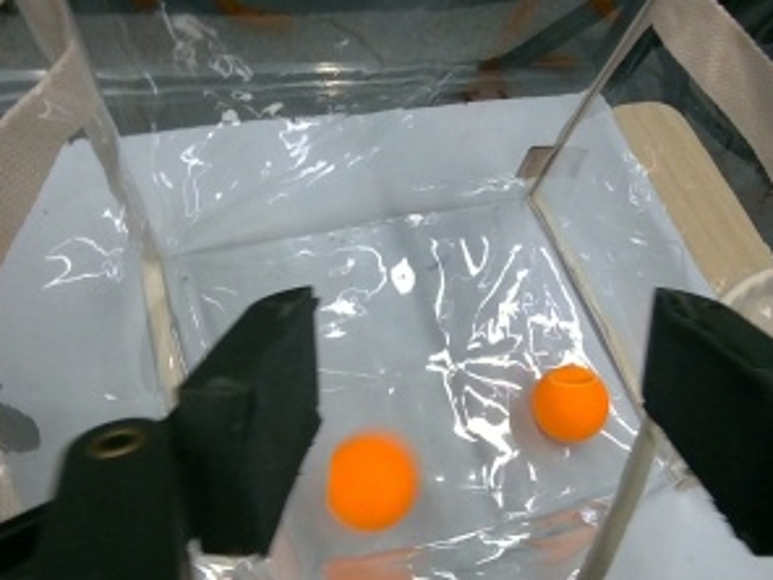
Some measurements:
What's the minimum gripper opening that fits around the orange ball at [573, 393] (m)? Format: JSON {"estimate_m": 0.039}
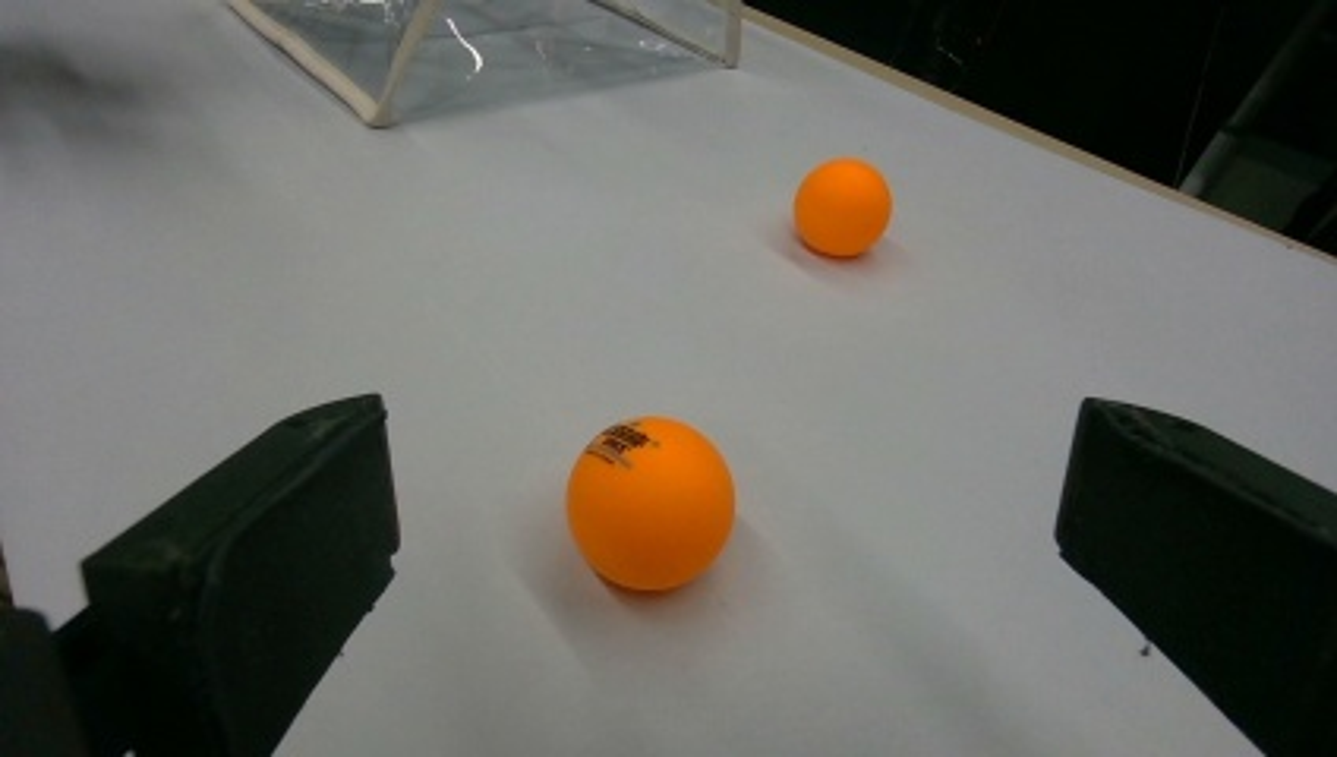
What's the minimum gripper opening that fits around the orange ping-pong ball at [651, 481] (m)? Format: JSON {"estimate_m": 0.036}
